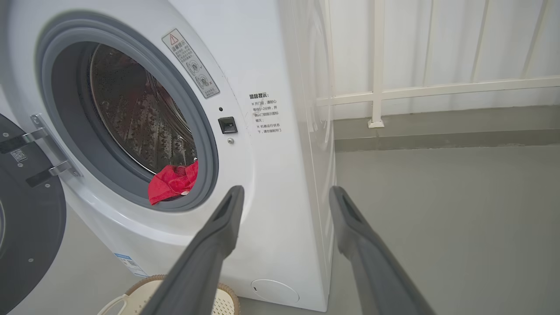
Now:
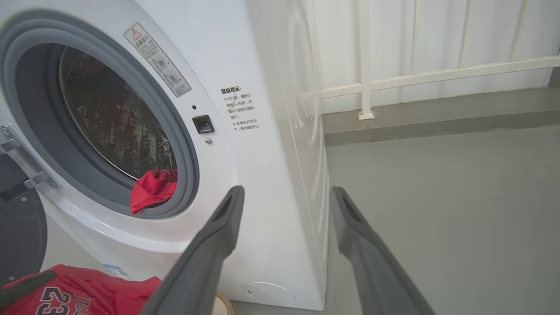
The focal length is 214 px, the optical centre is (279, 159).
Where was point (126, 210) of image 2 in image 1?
[144, 202]
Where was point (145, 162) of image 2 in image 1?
[160, 157]
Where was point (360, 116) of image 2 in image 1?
[370, 124]
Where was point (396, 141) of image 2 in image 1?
[405, 151]
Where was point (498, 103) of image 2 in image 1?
[510, 118]
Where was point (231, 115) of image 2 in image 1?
[256, 119]
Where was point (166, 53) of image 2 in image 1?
[199, 58]
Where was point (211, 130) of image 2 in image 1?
[235, 131]
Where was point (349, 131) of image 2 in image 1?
[358, 139]
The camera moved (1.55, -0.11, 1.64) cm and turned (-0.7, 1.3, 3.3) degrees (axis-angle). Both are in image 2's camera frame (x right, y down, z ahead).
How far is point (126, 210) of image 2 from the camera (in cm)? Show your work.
Same point in image 1: (144, 202)
Lens distortion: small
Without the rotation = (144, 202) rotated by (0.7, -1.3, -3.3) degrees = (140, 208)
Parallax in x = 140 - 126 = 14 px
Pixels from centre = 140 - 279 = -139 px
Depth = (focal length * move right - pixels from centre * move ahead) / parallax = (214 * 1.55 - (-139) * 1.64) / 14 = (331.7 - (-227.96)) / 14 = 559.66 / 14 = 40.0 cm
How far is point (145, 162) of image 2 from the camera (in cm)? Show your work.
Same point in image 1: (160, 157)
Lens distortion: small
Without the rotation = (160, 157) rotated by (0.7, -1.3, -3.3) degrees = (154, 161)
Parallax in x = 154 - 145 = 9 px, too small to triangulate
Depth ≈ 55.3 cm
